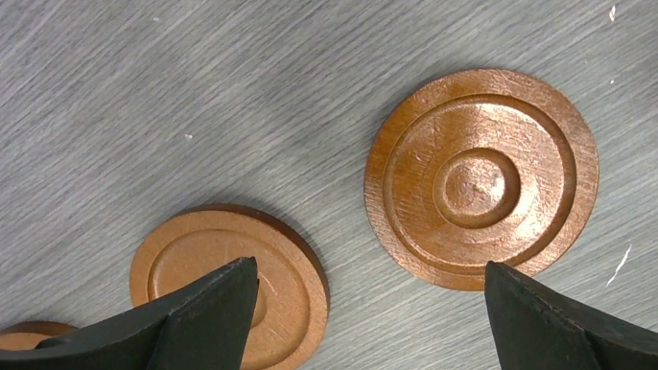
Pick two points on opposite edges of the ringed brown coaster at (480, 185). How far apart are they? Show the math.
Real size: about 10.8 cm
Edge pixels: (368, 210), (594, 144)
Apparent size = sqrt((594 - 368)^2 + (210 - 144)^2) = 235 px
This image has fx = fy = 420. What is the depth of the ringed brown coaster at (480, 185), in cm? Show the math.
Depth = focal length * real size / apparent size = 420 * 10.8 / 235 = 19.3 cm
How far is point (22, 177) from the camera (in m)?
0.217
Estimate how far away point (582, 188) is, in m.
0.193
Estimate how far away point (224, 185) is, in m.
0.213
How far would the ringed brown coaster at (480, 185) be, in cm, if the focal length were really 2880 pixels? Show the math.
Depth = focal length * real size / apparent size = 2880 * 10.8 / 235 = 132.4 cm
